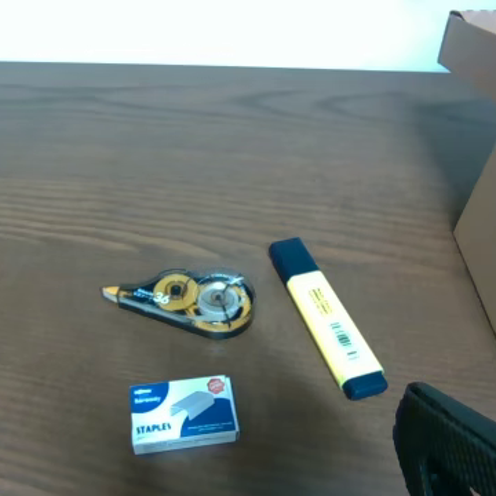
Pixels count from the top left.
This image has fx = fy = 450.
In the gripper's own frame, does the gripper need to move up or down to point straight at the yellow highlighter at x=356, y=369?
down
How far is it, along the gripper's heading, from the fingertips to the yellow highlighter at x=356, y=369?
11.6 centimeters
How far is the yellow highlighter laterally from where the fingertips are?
right 9.1 centimeters
